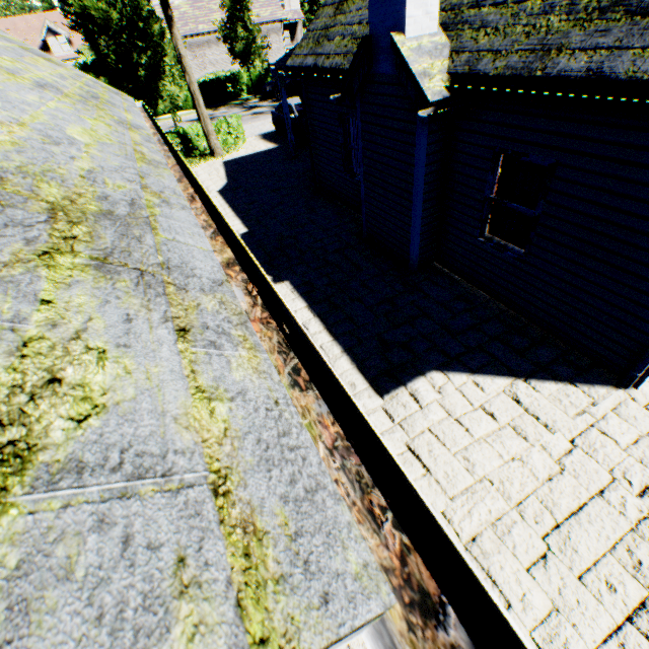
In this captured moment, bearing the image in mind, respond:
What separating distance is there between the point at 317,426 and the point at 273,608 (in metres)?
0.63

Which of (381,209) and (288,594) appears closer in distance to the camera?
(288,594)

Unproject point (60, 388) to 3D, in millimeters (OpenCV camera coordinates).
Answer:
(-533, 130, 655)

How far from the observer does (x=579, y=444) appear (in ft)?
13.4

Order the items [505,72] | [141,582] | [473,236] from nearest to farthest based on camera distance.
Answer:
[141,582]
[505,72]
[473,236]

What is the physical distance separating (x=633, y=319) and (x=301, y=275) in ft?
19.1

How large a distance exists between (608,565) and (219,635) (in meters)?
4.50

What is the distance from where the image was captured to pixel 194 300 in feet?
3.94

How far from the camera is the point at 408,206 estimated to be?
6438 mm

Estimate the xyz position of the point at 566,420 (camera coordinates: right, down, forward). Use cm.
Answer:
(323, 128, 433)

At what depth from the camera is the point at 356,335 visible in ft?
19.7

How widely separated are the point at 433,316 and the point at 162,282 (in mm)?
5544

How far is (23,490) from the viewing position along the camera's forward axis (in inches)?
19.2

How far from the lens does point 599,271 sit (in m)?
4.33

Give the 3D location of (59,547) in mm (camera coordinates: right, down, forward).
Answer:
(-369, 310, 452)

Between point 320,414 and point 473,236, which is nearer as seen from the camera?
point 320,414

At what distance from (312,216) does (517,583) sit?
30.2 ft

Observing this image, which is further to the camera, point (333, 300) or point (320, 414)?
point (333, 300)

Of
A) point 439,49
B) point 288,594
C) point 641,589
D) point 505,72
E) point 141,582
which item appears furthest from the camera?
point 439,49

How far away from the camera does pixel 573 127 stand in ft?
13.0

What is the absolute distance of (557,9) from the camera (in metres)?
3.96

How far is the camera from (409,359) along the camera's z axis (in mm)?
5422

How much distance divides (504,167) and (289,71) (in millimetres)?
7526
